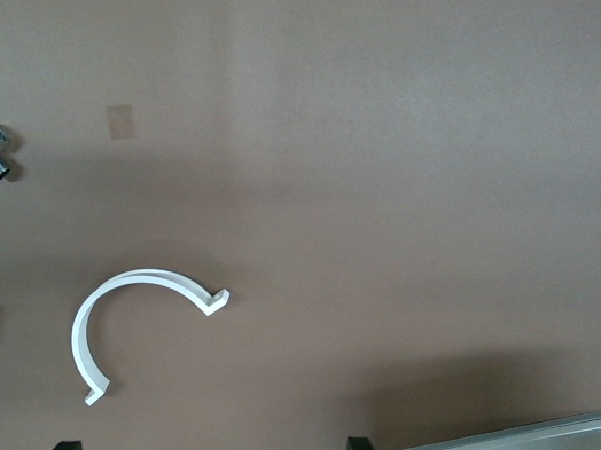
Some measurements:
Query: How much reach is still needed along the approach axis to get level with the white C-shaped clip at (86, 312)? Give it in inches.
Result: 11.5 inches
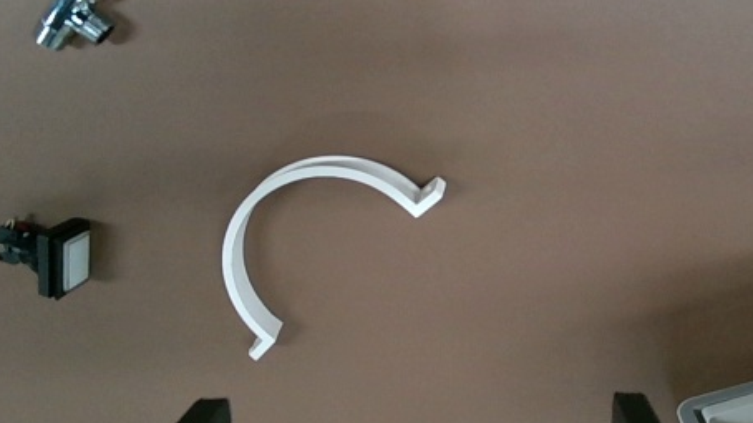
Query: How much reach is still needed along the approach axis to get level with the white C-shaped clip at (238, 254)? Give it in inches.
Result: 11.9 inches
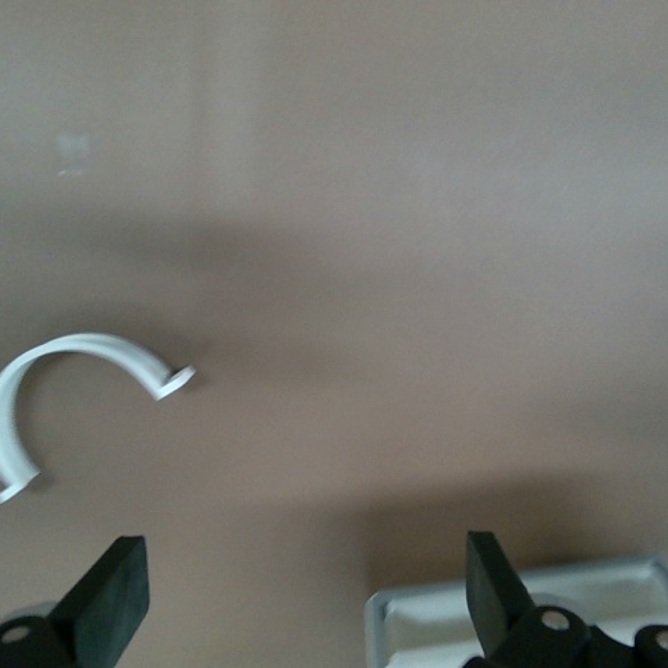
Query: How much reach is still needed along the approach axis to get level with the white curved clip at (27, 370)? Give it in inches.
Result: 11.4 inches
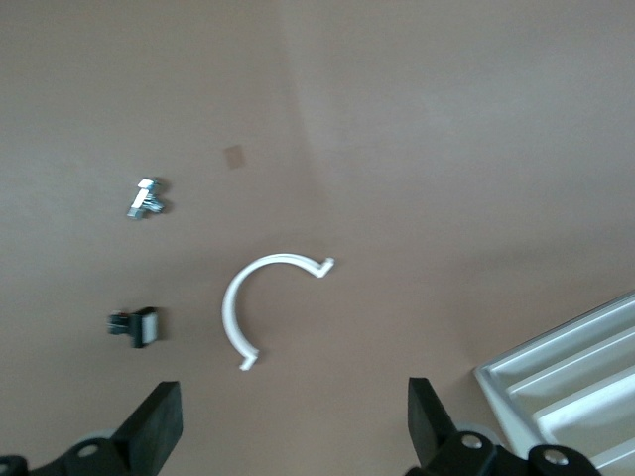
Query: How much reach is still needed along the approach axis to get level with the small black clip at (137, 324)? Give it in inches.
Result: 13.7 inches
